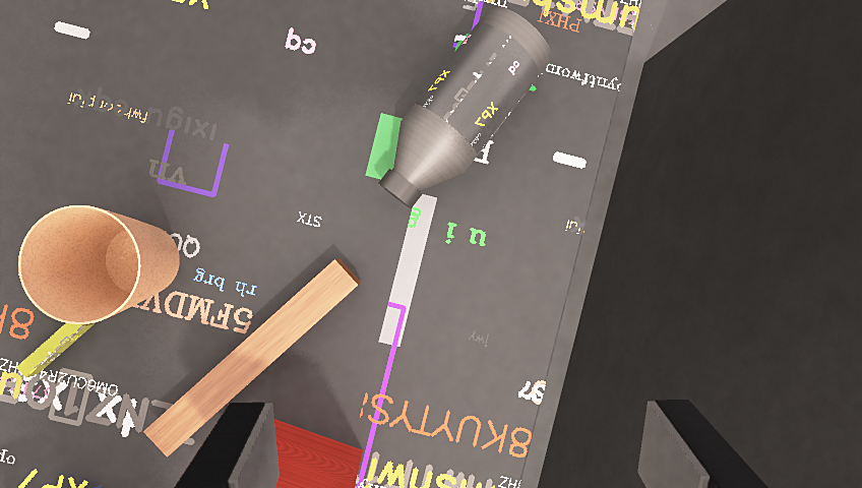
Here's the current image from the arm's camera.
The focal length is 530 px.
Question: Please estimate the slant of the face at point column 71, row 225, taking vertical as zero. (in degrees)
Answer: 7 degrees

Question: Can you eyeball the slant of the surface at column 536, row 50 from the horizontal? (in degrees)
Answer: 36 degrees

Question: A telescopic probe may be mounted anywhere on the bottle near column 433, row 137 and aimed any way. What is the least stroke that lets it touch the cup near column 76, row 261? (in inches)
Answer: 6.1 in

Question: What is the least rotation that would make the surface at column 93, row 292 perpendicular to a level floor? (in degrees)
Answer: 7 degrees

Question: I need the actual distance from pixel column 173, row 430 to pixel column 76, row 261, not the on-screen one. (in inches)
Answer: 5.4 in

